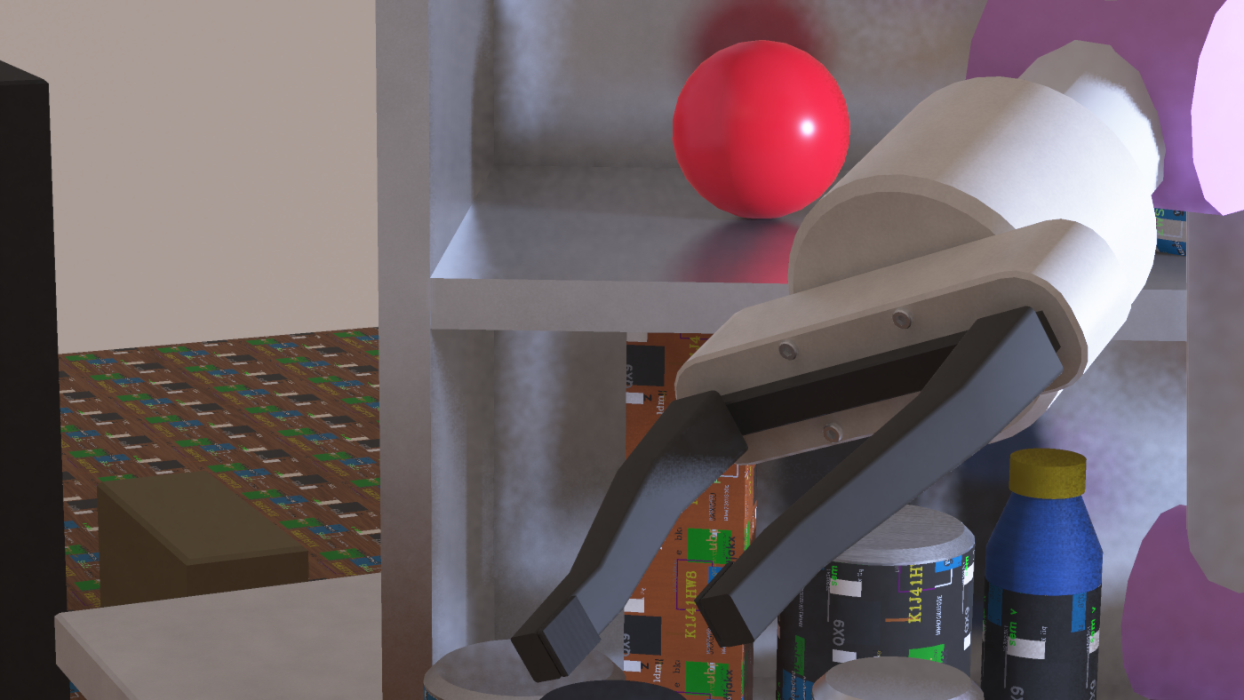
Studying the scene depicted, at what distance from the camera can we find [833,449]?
1.193 m

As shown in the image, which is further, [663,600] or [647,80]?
[647,80]

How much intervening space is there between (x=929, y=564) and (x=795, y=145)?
162 millimetres

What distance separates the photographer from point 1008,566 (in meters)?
1.095

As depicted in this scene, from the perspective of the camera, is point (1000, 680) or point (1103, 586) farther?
point (1103, 586)

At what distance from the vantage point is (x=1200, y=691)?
0.839m

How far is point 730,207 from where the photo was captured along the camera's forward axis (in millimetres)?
1030

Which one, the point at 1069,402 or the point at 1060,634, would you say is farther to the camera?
the point at 1069,402

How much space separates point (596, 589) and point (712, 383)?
91 mm

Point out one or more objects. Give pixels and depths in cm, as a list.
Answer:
- ball [761, 129]: 100.7 cm

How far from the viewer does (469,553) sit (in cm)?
108.8

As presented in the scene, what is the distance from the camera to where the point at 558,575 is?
1210 mm

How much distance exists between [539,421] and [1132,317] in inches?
13.69

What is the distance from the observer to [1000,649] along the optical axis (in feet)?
3.622

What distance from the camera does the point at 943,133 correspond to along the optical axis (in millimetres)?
668

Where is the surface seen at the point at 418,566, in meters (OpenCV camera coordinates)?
(-0.069, 0.074, 0.944)

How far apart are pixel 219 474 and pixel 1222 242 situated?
3.892 m

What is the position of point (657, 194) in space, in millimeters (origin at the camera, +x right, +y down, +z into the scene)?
(14, -62, 1101)
